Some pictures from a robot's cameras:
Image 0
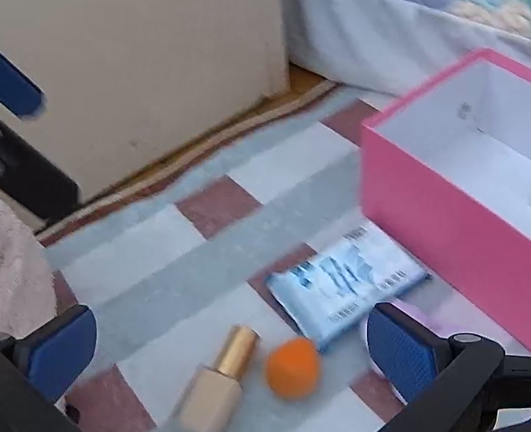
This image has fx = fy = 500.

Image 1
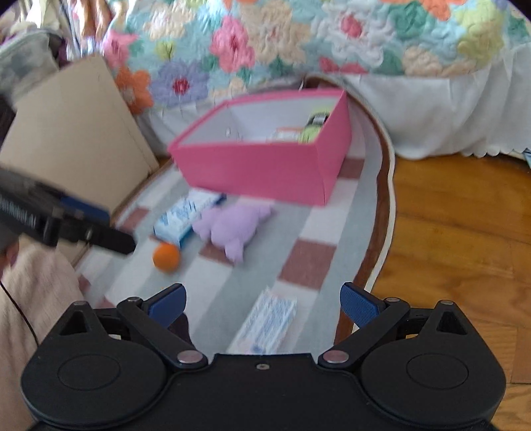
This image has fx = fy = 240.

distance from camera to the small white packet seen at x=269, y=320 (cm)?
23.5
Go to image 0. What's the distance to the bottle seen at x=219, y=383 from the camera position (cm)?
35.6
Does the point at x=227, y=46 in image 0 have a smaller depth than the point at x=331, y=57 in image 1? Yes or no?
No
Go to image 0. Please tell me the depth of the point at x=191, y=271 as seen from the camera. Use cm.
46.8
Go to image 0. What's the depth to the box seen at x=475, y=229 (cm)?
36.7
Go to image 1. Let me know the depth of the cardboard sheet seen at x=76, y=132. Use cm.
41.0
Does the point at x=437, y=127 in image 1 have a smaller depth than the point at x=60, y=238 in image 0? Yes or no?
Yes
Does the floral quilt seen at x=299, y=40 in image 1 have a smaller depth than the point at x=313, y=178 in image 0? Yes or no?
Yes
